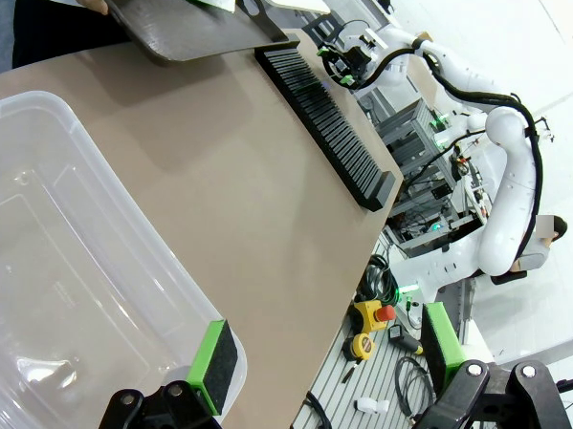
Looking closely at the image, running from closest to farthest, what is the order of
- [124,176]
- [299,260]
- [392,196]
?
[124,176] → [299,260] → [392,196]

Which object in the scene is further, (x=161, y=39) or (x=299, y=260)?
(x=299, y=260)

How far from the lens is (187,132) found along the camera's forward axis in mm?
512

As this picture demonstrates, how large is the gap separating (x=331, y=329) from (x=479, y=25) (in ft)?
10.333

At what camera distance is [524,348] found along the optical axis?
2.114 metres

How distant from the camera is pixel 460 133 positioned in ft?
7.377

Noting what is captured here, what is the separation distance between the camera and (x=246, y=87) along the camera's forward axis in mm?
680

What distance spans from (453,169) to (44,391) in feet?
8.335

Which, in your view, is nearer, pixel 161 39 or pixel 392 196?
pixel 161 39

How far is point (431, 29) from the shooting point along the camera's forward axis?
2671 mm

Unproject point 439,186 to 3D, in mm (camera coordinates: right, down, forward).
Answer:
(1126, -209, 2384)

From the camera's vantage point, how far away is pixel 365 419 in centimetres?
71.2

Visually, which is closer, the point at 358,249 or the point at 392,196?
the point at 358,249

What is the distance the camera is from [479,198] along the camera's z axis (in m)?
2.341

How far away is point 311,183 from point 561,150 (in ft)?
10.434

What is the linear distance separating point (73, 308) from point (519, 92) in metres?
3.448

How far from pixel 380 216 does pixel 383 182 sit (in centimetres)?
9.1

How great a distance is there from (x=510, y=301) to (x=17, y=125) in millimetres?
3271

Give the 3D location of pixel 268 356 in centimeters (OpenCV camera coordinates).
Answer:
(-2.5, 19.2, 44.0)

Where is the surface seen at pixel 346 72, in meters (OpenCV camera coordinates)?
(0.167, -0.398, 0.903)

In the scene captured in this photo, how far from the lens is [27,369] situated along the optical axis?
0.233 m

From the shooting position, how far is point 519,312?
2.357 m

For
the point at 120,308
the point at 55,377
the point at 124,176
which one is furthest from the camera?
the point at 124,176
